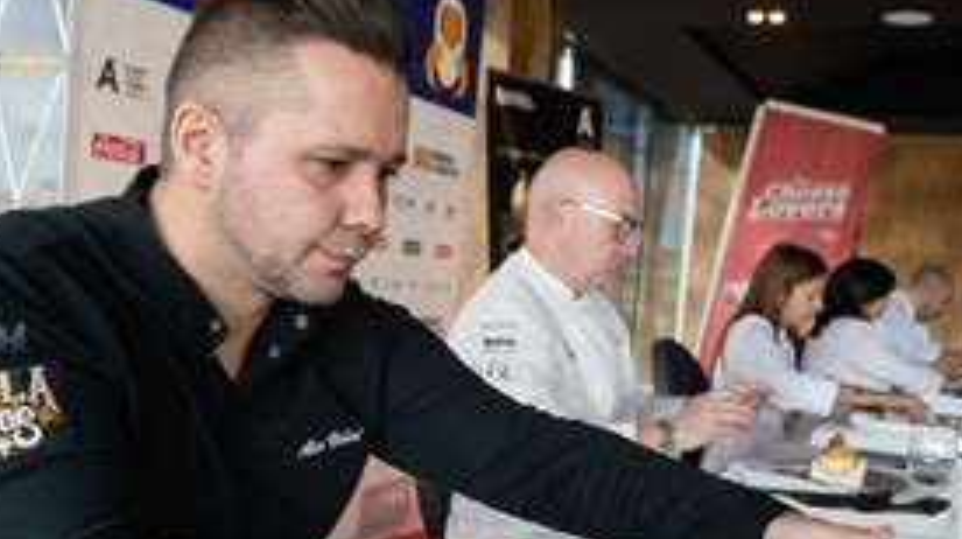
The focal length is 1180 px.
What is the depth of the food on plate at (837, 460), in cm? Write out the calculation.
Endpoints: (809, 464), (867, 464)
Real size: about 9.5 cm
Size in the image = 867 - 809 = 58 px
Depth = focal length * real size / size in the image = 1180 * 9.5 / 58 = 193.3 cm
